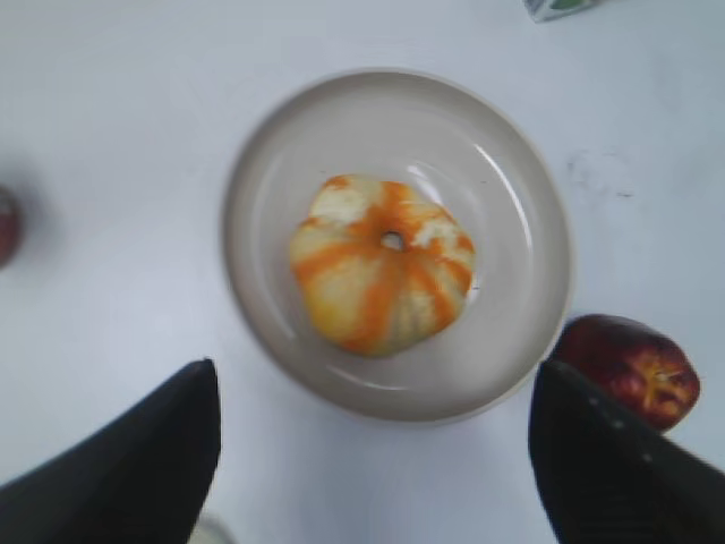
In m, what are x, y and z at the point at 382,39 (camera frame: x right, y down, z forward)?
(0.011, -0.148, 0.381)

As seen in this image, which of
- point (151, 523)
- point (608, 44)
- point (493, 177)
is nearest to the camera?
point (151, 523)

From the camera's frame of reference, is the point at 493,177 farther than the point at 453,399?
Yes

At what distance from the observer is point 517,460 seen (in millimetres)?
345

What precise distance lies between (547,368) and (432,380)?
223mm

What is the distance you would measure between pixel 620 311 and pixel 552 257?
0.066 meters

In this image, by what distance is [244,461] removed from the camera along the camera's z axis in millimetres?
324

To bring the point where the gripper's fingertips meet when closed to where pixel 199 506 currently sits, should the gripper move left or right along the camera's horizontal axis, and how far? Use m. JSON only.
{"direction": "left", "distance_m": 0.034}

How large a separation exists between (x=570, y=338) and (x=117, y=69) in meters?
0.325

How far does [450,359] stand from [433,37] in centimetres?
21.9

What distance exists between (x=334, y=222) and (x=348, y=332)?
64 mm

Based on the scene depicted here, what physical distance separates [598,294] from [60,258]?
33.7 centimetres

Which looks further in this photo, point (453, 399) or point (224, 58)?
point (224, 58)

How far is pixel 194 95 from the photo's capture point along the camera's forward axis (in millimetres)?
356

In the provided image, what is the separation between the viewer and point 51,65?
346 millimetres

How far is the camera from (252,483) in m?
0.323

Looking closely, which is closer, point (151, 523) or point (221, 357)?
point (151, 523)

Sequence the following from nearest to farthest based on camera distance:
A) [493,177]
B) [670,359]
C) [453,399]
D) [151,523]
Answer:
1. [151,523]
2. [670,359]
3. [453,399]
4. [493,177]

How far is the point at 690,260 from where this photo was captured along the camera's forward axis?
38.4cm

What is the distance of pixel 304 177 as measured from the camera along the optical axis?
34.5cm

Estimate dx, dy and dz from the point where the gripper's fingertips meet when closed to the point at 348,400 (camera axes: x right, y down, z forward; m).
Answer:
(-0.012, 0.048, 0.191)

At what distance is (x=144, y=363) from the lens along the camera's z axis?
32.6 centimetres

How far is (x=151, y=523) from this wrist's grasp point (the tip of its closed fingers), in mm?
49

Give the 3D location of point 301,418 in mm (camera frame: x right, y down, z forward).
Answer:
(-38, 97, 333)

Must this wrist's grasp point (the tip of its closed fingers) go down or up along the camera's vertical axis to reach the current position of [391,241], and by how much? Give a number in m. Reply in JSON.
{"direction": "up", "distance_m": 0.041}

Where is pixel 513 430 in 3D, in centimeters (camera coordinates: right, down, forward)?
(9.2, 10.8, 34.8)

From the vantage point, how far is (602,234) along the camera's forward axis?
1.242 feet
